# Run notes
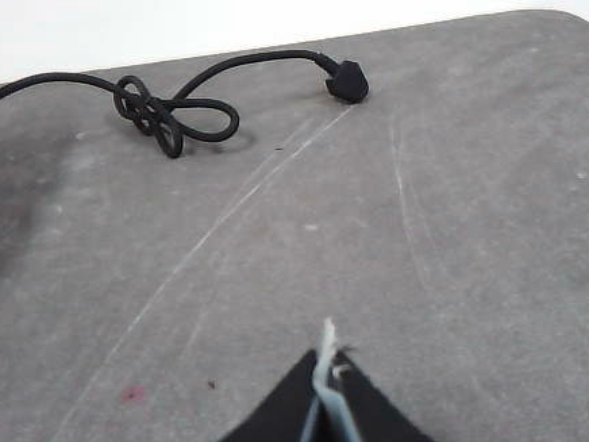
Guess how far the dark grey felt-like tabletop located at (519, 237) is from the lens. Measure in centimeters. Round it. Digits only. 35
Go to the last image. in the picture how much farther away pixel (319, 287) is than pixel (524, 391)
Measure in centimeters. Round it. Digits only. 8
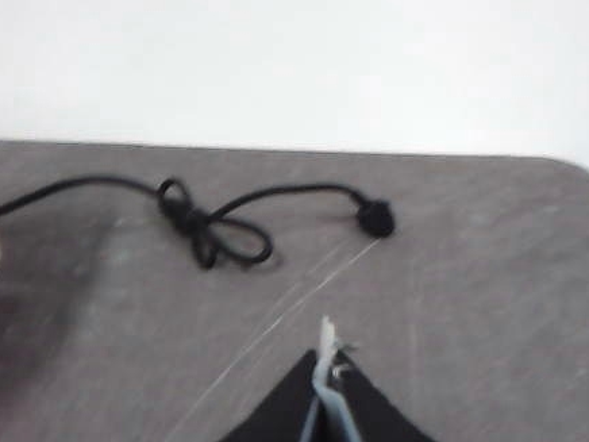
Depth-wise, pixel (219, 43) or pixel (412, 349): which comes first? pixel (412, 349)
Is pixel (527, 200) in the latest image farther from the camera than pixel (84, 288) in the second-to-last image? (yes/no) Yes.
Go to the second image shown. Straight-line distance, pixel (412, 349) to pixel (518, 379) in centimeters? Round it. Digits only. 8
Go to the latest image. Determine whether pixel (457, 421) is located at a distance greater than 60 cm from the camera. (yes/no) No.
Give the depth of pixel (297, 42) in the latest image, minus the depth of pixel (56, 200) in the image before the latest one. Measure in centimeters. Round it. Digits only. 25
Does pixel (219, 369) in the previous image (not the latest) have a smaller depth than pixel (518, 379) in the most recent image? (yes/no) Yes.
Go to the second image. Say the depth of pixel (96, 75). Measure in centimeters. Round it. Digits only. 73
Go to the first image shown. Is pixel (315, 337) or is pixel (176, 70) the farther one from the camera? pixel (176, 70)
